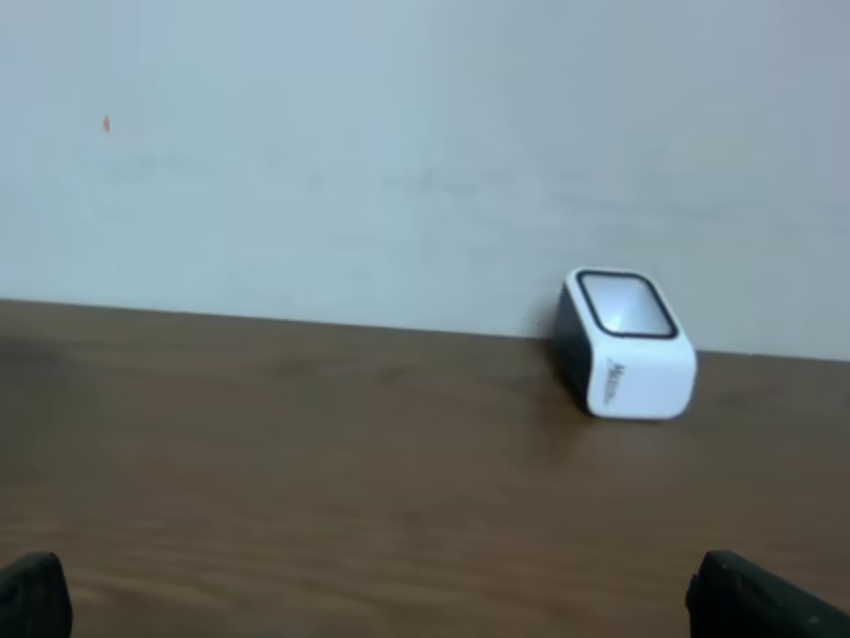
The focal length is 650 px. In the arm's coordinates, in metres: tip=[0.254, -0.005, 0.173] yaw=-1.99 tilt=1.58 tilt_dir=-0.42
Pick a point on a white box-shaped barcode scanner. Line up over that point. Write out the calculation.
White box-shaped barcode scanner: at (623, 347)
Going straight down, the gripper lands: below the picture
Gap right in the picture ≈ 0.203 m
Gap up in the picture ≈ 0.377 m
Picture right, in the arm's axes = (cos(yaw), sin(yaw)) = (cos(-1.99), sin(-1.99)) = (-0.407, -0.913)
Picture up, in the arm's axes = (-sin(yaw), cos(yaw)) = (0.913, -0.407)
Move = gap right * picture right + gap up * picture up = 0.203 * (-0.407, -0.913) + 0.377 * (0.913, -0.407) = (0.262, -0.339) m
Target = tip + move = (0.254, -0.005) + (0.262, -0.339) = (0.516, -0.344) m
Length of the move = sqrt(0.262^2 + (-0.339)^2) = 0.428 m
Lined up to begin with (within 0.02 m)? 0.428 >= 0.02, so no
